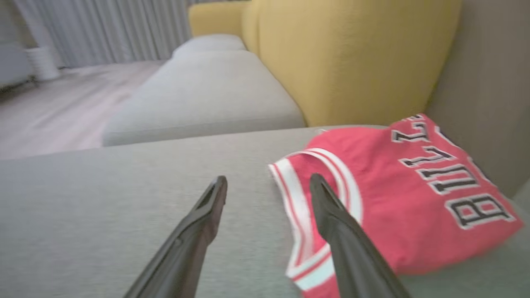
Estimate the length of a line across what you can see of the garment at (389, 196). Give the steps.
Actual size ≈ 13.6 cm
Endpoints: (369, 127), (411, 273)
Size in the image = sqrt((411 - 369)^2 + (273 - 127)^2) = 152 px
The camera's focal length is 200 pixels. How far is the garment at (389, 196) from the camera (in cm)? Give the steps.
Depth = focal length * actual size / size in the image = 200 * 13.6 / 152 = 17.9 cm
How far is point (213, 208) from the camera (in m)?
0.089
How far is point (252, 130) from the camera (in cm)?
54.7
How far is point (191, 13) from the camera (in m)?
2.387
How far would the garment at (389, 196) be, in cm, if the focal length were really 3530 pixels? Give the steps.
Depth = focal length * actual size / size in the image = 3530 * 13.6 / 152 = 315.8 cm
